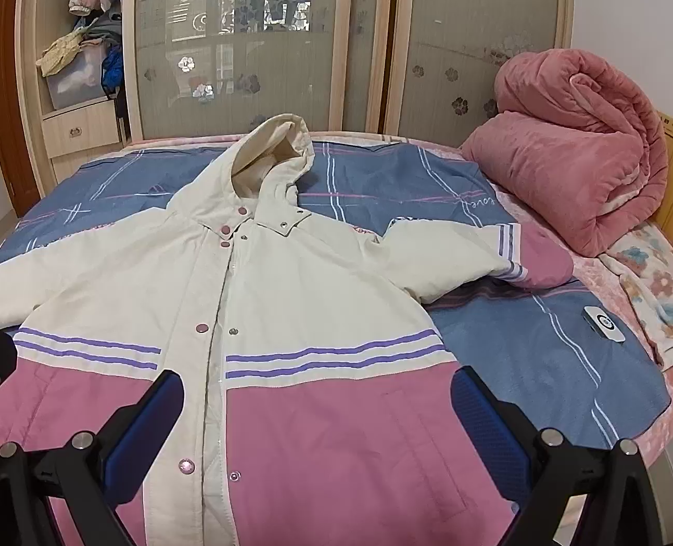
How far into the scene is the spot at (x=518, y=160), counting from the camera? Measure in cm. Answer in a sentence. The spot at (x=518, y=160) appears at a camera distance of 74.9 cm.
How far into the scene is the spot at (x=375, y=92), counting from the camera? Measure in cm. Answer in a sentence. The spot at (x=375, y=92) appears at a camera distance of 110.3 cm.
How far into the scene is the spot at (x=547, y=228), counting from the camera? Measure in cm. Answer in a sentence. The spot at (x=547, y=228) appears at a camera distance of 72.5 cm.
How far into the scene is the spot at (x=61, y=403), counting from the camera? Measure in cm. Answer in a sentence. The spot at (x=61, y=403) appears at a camera distance of 22.3 cm.
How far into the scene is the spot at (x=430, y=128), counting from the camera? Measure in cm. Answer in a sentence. The spot at (x=430, y=128) appears at a camera distance of 119.9 cm.
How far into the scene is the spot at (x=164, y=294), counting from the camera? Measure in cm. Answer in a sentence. The spot at (x=164, y=294) appears at a camera distance of 38.8 cm.
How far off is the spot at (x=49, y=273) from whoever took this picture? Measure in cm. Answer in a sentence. The camera depth at the spot at (x=49, y=273) is 34.5 cm.
